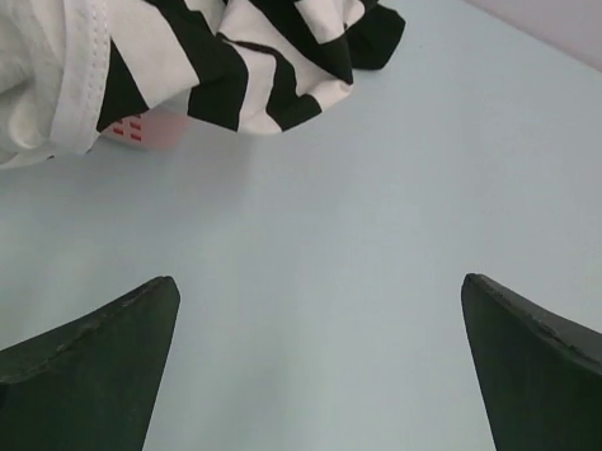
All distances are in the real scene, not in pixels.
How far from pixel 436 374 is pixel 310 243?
11.6cm

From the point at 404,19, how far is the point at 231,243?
0.340 meters

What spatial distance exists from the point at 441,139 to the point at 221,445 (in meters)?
0.308

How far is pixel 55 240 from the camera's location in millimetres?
279

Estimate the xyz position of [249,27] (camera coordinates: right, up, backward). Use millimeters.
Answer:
(-22, 86, -215)

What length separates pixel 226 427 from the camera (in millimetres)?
253

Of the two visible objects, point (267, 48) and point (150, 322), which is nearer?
point (150, 322)

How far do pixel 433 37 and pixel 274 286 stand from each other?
354 mm

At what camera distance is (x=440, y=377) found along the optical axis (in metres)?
0.306

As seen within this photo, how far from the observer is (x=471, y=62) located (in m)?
0.516

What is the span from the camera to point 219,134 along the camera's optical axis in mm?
354

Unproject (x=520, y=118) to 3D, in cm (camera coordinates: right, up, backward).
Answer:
(22.2, 10.9, -49.1)

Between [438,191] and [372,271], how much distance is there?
0.347 ft

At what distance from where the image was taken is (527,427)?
0.102 m

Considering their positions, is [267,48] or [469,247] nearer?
[267,48]

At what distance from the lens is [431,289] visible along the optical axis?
1.120 feet

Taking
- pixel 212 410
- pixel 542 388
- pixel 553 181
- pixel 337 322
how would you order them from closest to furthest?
pixel 542 388
pixel 212 410
pixel 337 322
pixel 553 181

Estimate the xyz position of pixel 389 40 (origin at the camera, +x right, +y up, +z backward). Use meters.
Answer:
(0.085, 0.177, -0.469)

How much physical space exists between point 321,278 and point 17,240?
175 millimetres

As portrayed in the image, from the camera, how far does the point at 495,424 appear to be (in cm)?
12.1

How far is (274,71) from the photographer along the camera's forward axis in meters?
0.213

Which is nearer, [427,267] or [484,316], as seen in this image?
[484,316]

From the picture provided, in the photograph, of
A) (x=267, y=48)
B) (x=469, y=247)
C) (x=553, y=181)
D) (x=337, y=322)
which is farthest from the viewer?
(x=553, y=181)
